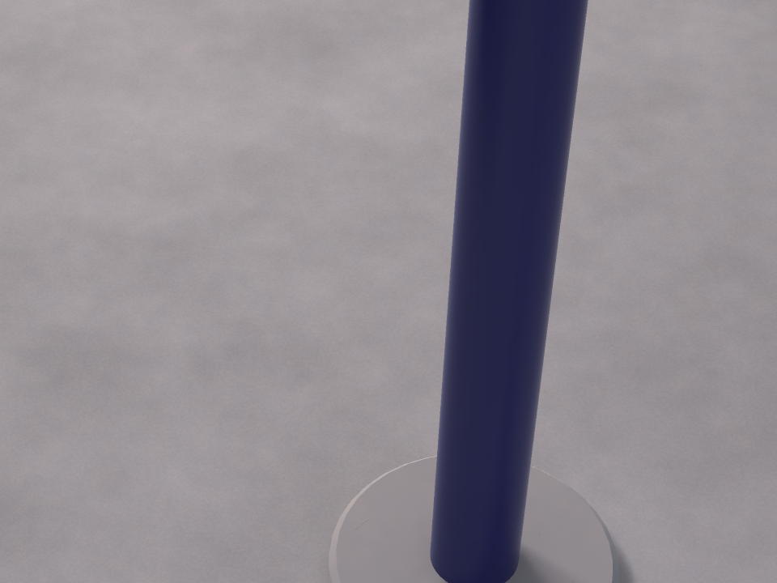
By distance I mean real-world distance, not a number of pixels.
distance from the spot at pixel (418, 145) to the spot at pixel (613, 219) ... 3 in
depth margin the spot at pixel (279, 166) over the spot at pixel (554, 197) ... 10 in
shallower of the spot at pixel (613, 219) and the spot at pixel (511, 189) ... the spot at pixel (511, 189)
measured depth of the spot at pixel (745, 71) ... 28 in
